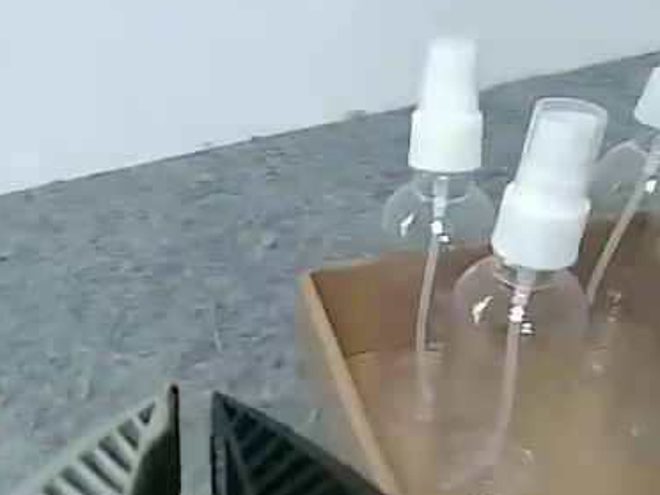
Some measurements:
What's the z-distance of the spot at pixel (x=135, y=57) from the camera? 43.0 centimetres
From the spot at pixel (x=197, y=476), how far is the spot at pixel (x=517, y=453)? 11.4 centimetres
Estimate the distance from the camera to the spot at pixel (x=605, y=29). 51.4 centimetres
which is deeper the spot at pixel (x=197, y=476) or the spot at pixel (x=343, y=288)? The spot at pixel (x=343, y=288)
